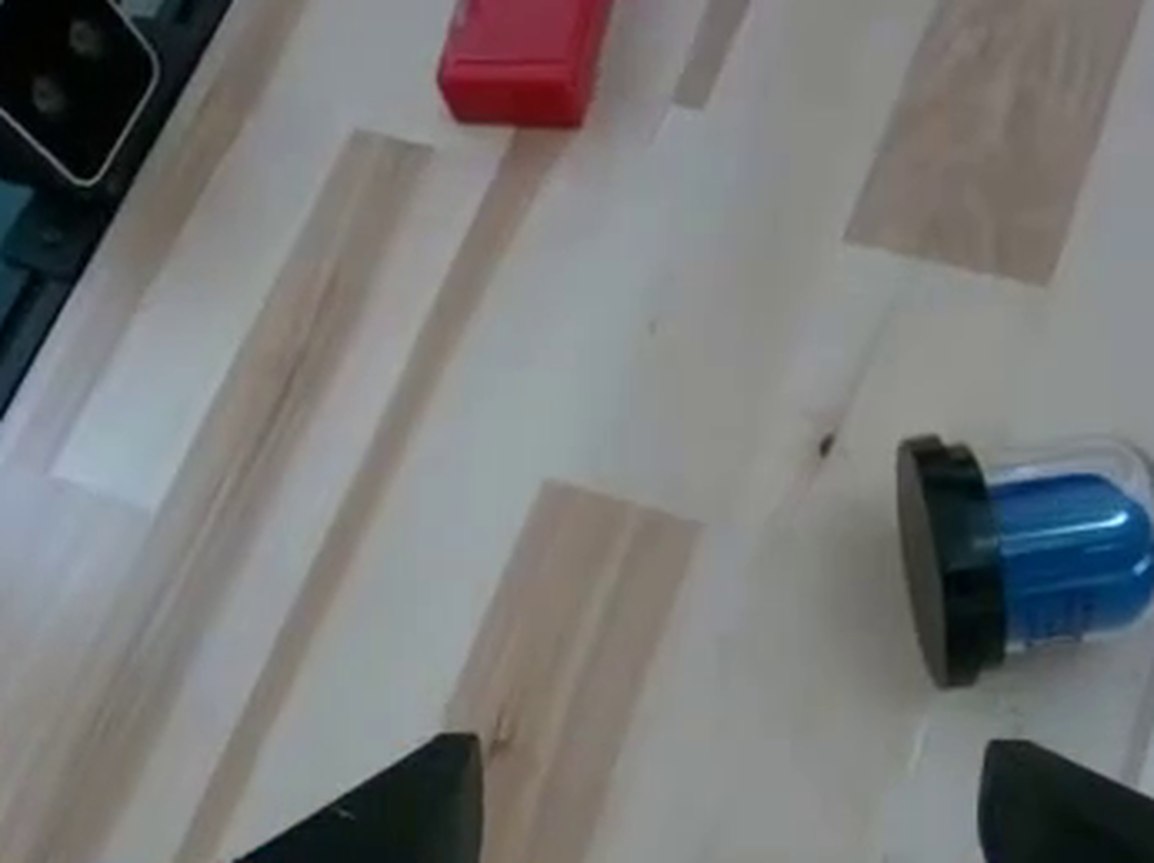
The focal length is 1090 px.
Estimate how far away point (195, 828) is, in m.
0.230
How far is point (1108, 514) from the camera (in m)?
0.182
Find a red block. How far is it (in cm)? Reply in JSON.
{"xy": [521, 41], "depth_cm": 25.5}
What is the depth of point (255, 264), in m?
0.270
